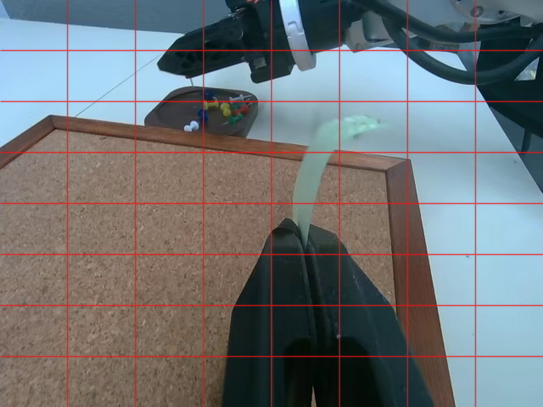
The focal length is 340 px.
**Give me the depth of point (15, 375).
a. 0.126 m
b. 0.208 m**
a.

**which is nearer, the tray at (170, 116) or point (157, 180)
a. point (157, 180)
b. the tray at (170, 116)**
a.

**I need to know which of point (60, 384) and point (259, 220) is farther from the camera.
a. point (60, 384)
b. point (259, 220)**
b.

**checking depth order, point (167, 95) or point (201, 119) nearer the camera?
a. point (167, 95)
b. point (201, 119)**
b.

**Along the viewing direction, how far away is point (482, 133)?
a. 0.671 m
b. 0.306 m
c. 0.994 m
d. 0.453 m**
b.

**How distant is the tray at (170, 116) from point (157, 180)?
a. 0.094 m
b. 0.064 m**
a.

